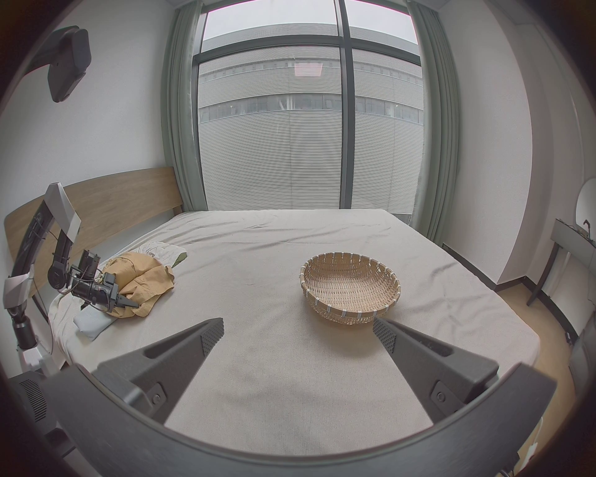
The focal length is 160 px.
Q1. Where along the depth axis is the spot at pixel column 318, row 358, counting from the camera?
A1. 284 mm

Q2. Depth reading at the spot at pixel column 400, row 319?
A2. 344 mm

Q3. Using depth, how far is the spot at pixel column 256, row 93 from the spot at pixel column 193, row 253?
A3. 1449 mm

Q4. How far does the spot at pixel column 320, row 97 lie from the point of view of this shot?
A4. 1138 mm

Q5. What's the distance from my viewpoint to the spot at pixel column 256, row 93?
A5. 1119 mm

Q6. From where this photo was taken, how far away is the spot at pixel column 193, row 253?
A6. 694 mm

Q7. Say the depth of the spot at pixel column 319, row 282.
A7. 495 mm

